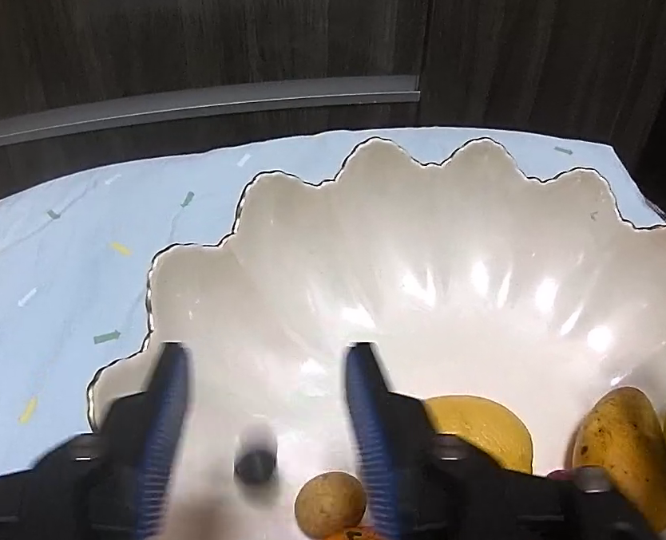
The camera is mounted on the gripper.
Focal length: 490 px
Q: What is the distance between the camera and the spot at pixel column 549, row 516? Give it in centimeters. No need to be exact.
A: It's roughly 7 centimeters from the lens.
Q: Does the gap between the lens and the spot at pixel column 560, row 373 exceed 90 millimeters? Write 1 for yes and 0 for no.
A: 1
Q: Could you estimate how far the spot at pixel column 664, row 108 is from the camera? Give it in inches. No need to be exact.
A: Looks like 23 inches.
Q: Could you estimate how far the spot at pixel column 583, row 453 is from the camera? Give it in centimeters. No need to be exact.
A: It's roughly 18 centimeters from the lens.
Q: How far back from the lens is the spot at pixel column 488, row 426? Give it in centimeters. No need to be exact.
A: Around 16 centimeters.
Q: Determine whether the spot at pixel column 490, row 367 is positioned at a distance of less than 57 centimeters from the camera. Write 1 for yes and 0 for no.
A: 1
